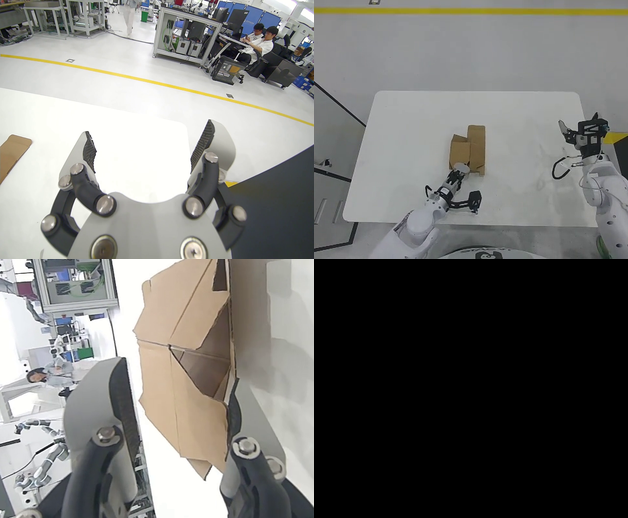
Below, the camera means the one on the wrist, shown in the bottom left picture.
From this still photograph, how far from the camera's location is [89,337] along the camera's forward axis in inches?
290.62

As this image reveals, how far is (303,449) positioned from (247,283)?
0.346ft

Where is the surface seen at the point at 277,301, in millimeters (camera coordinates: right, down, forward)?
(66, -48, 133)

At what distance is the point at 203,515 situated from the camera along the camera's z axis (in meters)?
0.324

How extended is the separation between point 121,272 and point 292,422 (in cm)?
38.9

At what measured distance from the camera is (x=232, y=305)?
0.171 meters

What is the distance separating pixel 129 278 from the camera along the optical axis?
0.395m

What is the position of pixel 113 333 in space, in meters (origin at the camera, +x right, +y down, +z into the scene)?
(-0.705, -0.889, 4.152)

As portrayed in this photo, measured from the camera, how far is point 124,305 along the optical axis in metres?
0.454

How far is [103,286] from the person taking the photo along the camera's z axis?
9.834 feet

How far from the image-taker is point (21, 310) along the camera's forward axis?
733.9 cm

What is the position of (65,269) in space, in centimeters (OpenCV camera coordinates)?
(-119.2, -156.4, 332.1)

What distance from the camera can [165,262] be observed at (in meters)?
0.265

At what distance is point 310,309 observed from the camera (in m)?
0.115
